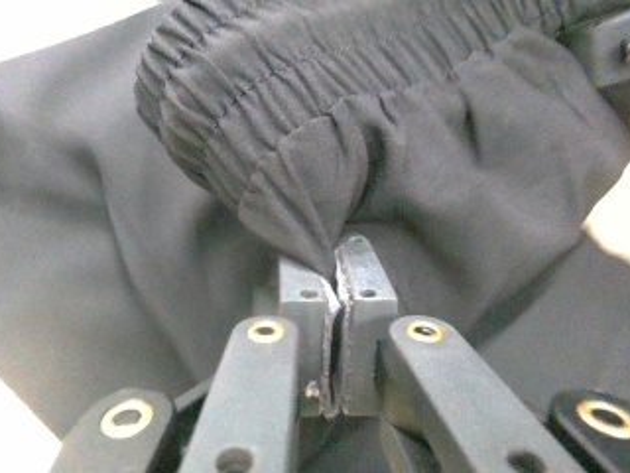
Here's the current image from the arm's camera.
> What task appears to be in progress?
A robot appears to be handling a piece of clothing, possibly to fold or arrange it.
> Compared with the black trousers near <107, 245>, is the gathered elastic waistband near <306, 79> farther from the camera? (yes/no)
No.
> The black trousers near <107, 245> from pixel <280, 58>, distance in centimetres? Use a full sentence.
The estimated distance from pixel <280, 58> to the black trousers near <107, 245> is 11.4 cm.
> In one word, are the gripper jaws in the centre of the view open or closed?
Closed
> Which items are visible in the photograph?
A dark garment with a gathered elastic band, grey gripper jaws and a pale surface are visible.
